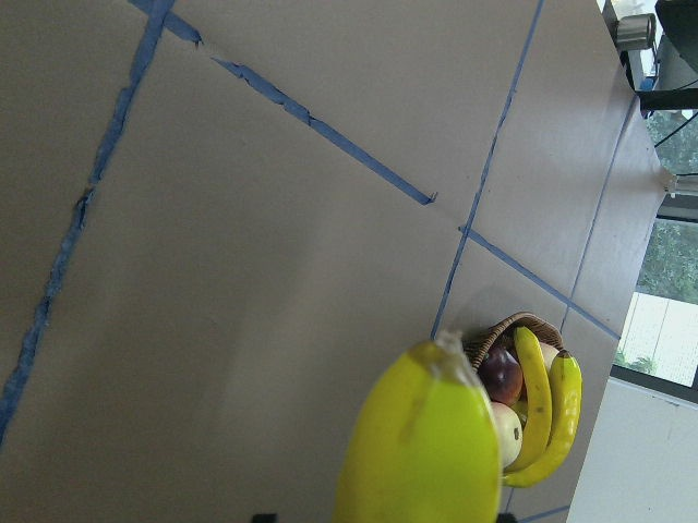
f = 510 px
**Find the depth of pixel (429, 340). Report lengths in mm.**
approx. 565 mm

**How far do you reckon pixel (587, 108) is from pixel (340, 69)? Report lengths in mm.**
approx. 533 mm

**camera to pixel (19, 425) distance pls
Report lengths in mm.**
approx. 276 mm

**Find the depth of pixel (587, 108). Report lengths in mm.**
approx. 772 mm

**Which is further into the scene, pixel (340, 69) or pixel (590, 365)?**
pixel (590, 365)

**i need the depth for pixel (373, 397)
Report lengths in mm.**
approx. 261 mm

**Distance of pixel (633, 268) from the lens? Report lengths in mm.**
approx. 1139 mm

